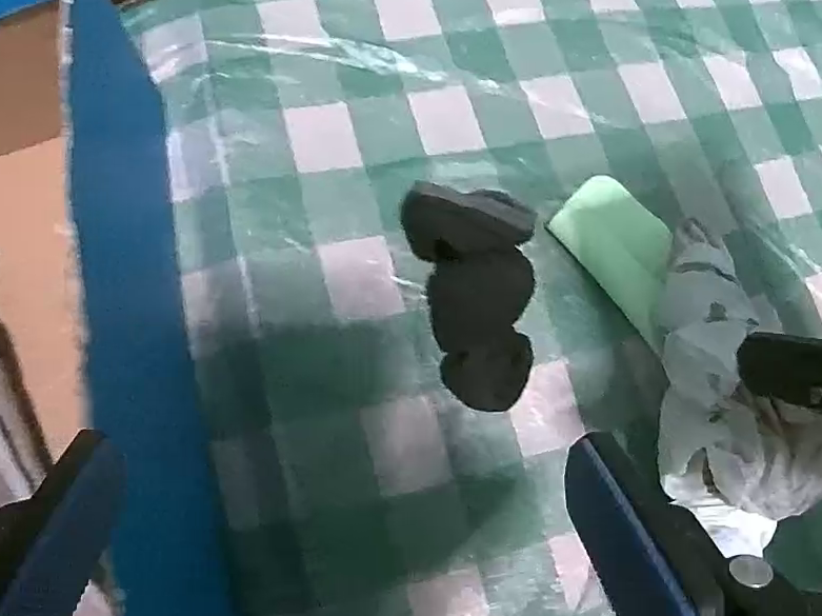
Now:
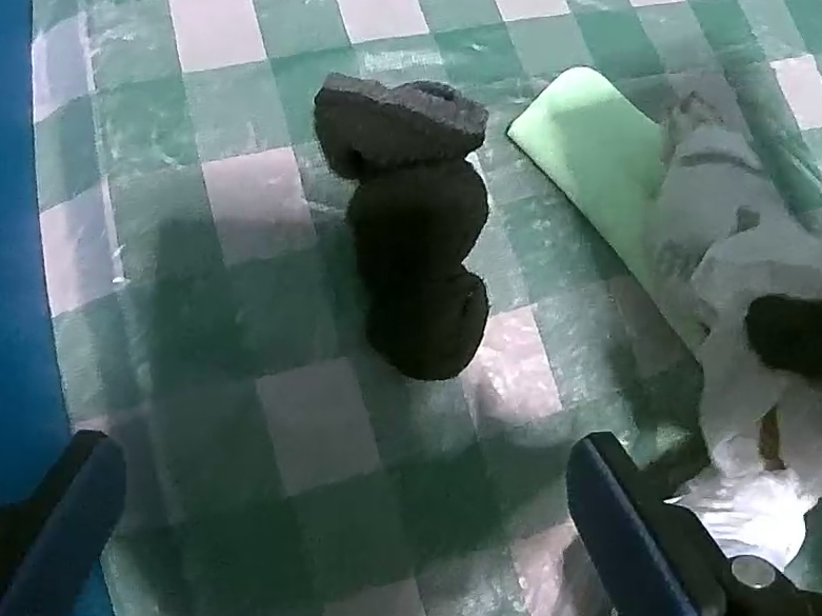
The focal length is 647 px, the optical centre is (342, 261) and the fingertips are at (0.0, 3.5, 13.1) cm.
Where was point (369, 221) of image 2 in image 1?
[441, 294]
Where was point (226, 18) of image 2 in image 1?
[330, 130]
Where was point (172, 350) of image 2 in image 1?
[295, 386]
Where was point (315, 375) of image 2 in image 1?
[403, 408]
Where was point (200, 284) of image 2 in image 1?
[316, 337]
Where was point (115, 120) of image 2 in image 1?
[246, 207]
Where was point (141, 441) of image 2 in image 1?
[269, 455]
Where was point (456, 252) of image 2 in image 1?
[509, 318]
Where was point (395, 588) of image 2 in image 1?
[461, 573]
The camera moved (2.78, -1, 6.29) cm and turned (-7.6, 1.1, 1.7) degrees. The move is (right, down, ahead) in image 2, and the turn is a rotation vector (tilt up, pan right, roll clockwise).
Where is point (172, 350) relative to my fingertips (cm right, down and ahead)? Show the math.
Same point in image 1: (295, 386)
Lens distortion: small
Without the rotation = (295, 386) rotated by (7.6, -1.1, -1.7) degrees = (286, 300)
Disparity in x = 286 - 172 = 114 px
Pixels from centre = 286 - 342 = -56 px
Depth = (focal length * move right - pixels from centre * move ahead) / disparity = (647 * 2.78 - (-56) * 6.29) / 114 = (1798.66 - (-352.24)) / 114 = 2150.9 / 114 = 18.9 cm
Right of the camera ≈ -5.1 cm
Down from the camera ≈ 2.7 cm
From the fingertips = (right, down, depth) - fingertips = (-5.1, 2.7, 18.9) - (0.0, 3.5, 13.1) = (-5.1, -0.8, 5.8) cm
Would the fingertips close on that exact spot? no
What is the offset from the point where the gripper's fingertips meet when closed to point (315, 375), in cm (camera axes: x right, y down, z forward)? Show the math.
Same point in image 1: (403, 408)
Lens distortion: small
Without the rotation = (403, 408) rotated by (7.6, -1.1, -1.7) degrees = (392, 318)
Disparity in x = 392 - 315 = 77 px
Pixels from centre = 392 - 342 = 50 px
Depth = (focal length * move right - pixels from centre * move ahead) / disparity = (647 * 2.78 - 50 * 6.29) / 77 = (1798.66 - 314.5) / 77 = 1484.16 / 77 = 19.3 cm
Right of the camera = (x - centre x) * depth / focal length = (315 - 342) * 19.3 / 647 = -0.8 cm
Down from the camera = (y - centre y) * depth / focal length = (375 - 261) * 19.3 / 647 = 3.4 cm
From the fingertips = (right, down, depth) - fingertips = (-0.8, 3.4, 19.3) - (0.0, 3.5, 13.1) = (-0.8, -0.1, 6.2) cm
Would the fingertips close on that exact spot? no
